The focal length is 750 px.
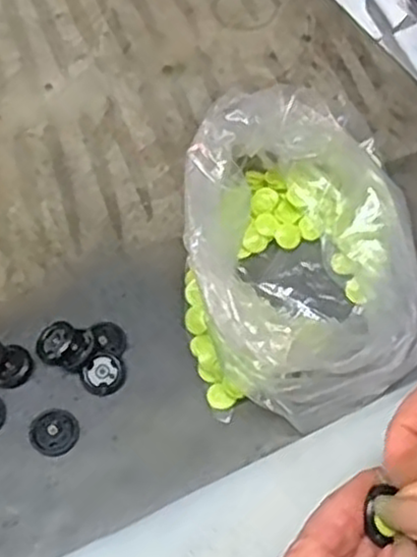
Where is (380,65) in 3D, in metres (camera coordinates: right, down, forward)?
(0.098, -0.120, 0.429)

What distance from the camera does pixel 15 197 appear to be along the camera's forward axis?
394 mm

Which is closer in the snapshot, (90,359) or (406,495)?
(406,495)

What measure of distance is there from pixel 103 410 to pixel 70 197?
120 mm

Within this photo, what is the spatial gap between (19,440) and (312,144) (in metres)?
0.190

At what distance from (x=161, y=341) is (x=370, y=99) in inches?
7.25

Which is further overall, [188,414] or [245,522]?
[188,414]

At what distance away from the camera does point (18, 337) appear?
1.147ft

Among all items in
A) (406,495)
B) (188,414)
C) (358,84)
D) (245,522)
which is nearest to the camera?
(406,495)

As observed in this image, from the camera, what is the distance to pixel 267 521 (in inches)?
11.72

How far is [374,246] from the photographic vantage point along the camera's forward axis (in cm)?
35.8

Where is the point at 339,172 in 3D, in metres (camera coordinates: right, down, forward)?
(0.064, -0.052, 0.369)

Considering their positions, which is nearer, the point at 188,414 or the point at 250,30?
the point at 188,414

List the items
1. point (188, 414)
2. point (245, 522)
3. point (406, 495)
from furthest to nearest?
point (188, 414) → point (245, 522) → point (406, 495)

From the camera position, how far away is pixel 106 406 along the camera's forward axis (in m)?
0.333

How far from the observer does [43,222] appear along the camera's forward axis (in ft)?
1.265

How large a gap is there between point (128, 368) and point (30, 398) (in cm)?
4.6

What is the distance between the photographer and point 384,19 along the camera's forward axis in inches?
17.46

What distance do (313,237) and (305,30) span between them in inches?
5.83

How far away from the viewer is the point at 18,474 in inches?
12.56

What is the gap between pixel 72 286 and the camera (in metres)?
0.366

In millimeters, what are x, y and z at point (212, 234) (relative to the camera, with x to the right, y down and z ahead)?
(2, -19, 323)

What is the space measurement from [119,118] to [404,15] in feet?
0.579
